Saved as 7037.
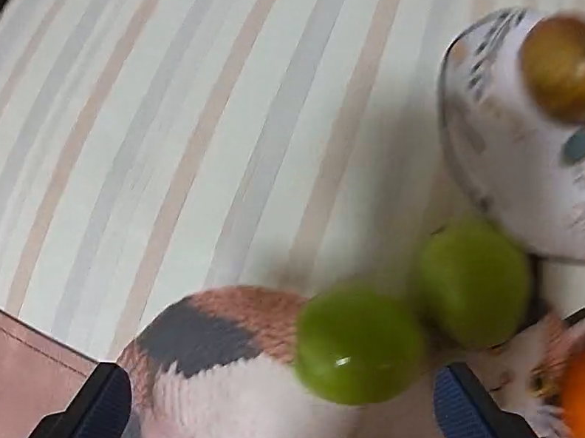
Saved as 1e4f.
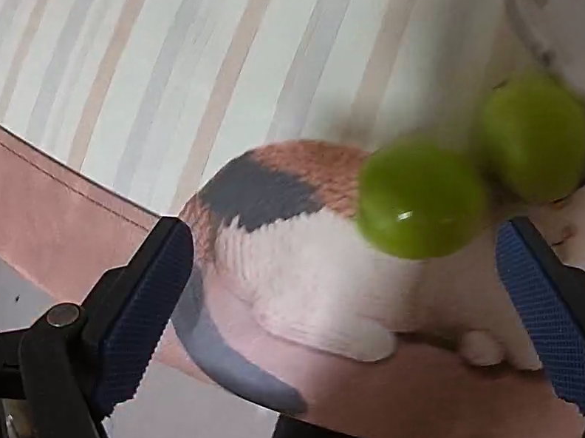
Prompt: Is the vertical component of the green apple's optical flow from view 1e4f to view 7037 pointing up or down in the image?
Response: Down.

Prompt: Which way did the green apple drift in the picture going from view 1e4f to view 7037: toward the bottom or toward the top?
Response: Toward the bottom.

